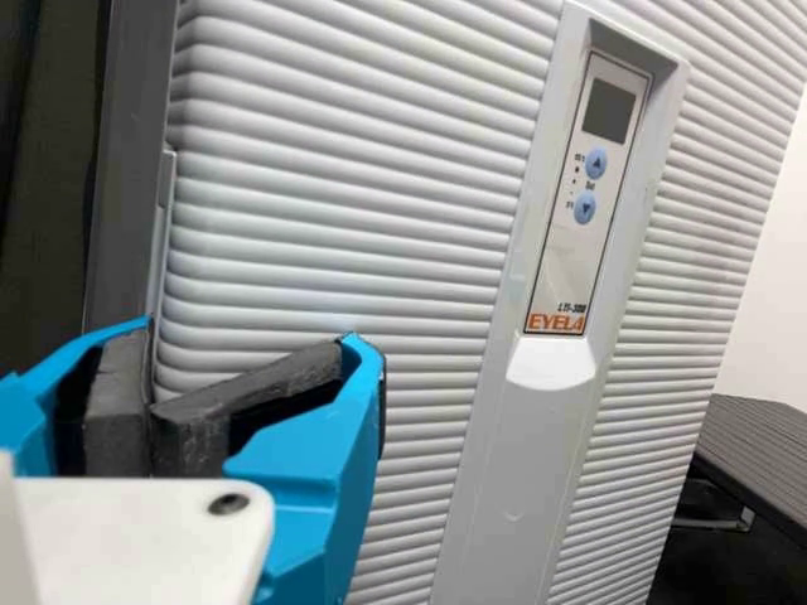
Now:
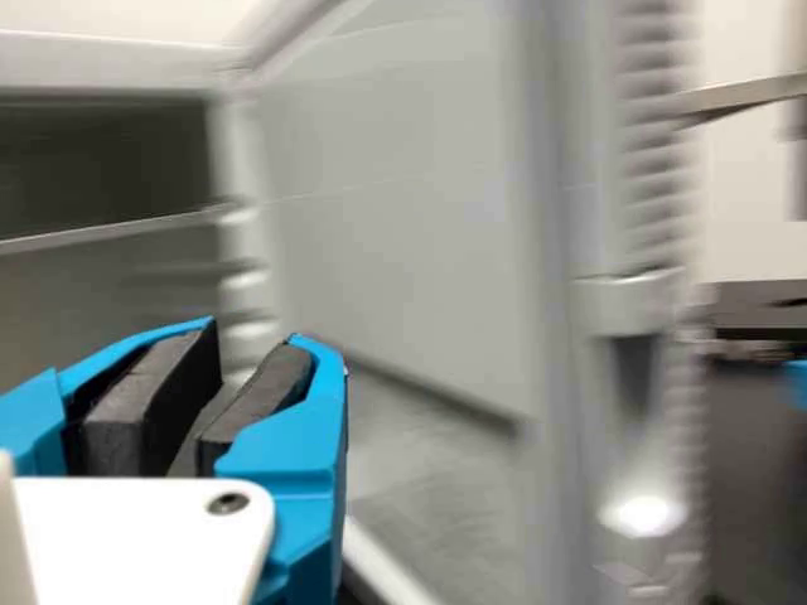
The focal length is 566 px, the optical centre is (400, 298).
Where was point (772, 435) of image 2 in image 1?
out of view
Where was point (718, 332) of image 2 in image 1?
out of view
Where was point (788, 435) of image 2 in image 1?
out of view
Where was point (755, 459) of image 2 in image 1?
out of view
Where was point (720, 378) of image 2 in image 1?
out of view
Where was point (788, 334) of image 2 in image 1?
out of view
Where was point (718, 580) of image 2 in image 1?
out of view
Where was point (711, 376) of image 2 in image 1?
out of view
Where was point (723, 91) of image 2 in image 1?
out of view
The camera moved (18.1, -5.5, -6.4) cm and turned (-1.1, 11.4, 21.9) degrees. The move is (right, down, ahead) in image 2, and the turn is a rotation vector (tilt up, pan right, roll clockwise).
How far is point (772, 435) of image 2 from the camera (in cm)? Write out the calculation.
In image 1: out of view, so can't triangulate
Estimated depth ~ 36.9 cm
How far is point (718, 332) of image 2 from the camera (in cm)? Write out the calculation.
In image 1: out of view, so can't triangulate
Estimated depth ~ 51.4 cm
